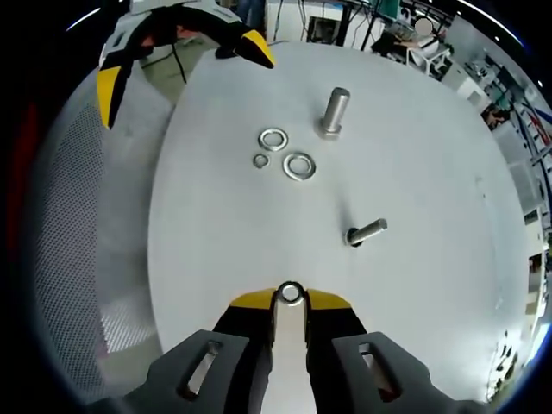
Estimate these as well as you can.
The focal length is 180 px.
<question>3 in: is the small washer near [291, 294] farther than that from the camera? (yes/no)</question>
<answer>yes</answer>
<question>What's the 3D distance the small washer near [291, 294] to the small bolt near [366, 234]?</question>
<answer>around 3.0 in</answer>
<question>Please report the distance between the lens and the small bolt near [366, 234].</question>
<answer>around 5.3 in</answer>
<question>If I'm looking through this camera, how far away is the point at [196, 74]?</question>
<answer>around 10.3 in</answer>
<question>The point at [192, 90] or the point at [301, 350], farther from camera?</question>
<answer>the point at [192, 90]</answer>
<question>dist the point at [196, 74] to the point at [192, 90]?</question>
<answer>around 2.8 in</answer>
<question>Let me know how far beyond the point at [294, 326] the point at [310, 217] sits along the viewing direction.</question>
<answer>around 1.3 in</answer>
